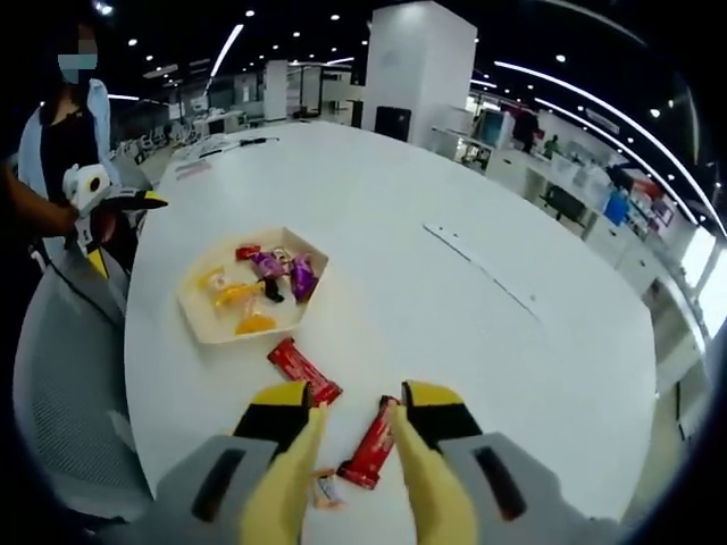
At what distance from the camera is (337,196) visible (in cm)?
53.3

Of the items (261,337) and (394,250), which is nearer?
(261,337)

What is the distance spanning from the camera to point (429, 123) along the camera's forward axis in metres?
2.392

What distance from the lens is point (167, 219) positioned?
435mm

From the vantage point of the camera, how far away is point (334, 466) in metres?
0.166

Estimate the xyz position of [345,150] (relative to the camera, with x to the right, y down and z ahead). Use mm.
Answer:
(-55, -522, 875)

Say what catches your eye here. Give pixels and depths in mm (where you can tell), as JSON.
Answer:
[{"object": "red wrapped bar", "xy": [372, 445], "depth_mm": 173}, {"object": "white table", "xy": [454, 284], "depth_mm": 351}, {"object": "small wrapped candy", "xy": [327, 488]}, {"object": "grey mesh chair", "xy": [57, 375]}, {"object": "hexagonal wooden tray", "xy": [199, 312], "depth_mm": 256}]

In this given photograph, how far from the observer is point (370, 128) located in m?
2.853

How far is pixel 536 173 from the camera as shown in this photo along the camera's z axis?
1600 mm

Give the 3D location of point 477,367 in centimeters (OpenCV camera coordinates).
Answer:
(14.3, 10.8, 24.9)

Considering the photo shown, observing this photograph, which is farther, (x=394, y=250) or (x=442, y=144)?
(x=442, y=144)

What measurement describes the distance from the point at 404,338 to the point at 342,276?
12.8cm

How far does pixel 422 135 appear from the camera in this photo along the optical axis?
246.5 cm

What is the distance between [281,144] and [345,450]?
3.717ft

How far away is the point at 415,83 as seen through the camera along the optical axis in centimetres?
201.4

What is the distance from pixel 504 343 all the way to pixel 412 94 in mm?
2926

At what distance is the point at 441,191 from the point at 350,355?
1.831 ft

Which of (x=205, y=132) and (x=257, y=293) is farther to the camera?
(x=205, y=132)
